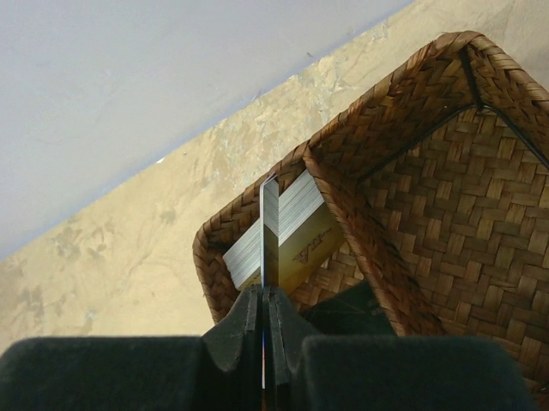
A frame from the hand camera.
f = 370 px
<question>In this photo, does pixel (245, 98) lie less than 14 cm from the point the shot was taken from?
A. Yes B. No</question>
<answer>B.</answer>
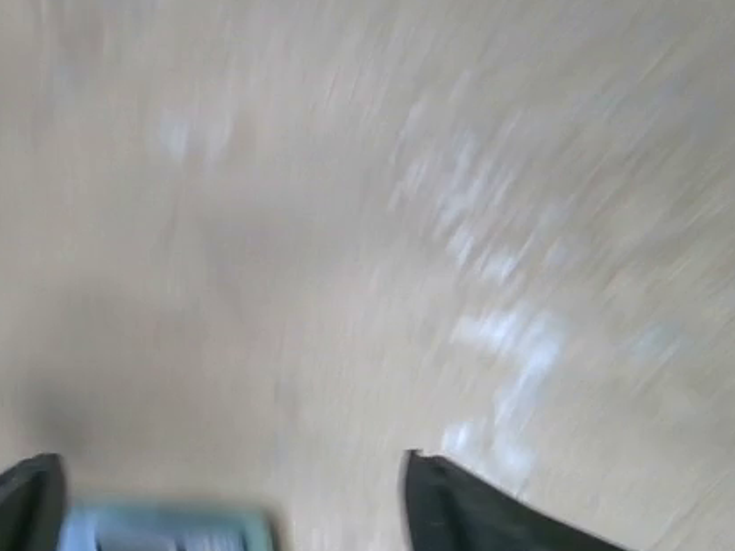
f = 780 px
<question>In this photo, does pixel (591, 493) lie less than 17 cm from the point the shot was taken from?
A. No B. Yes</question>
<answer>A.</answer>
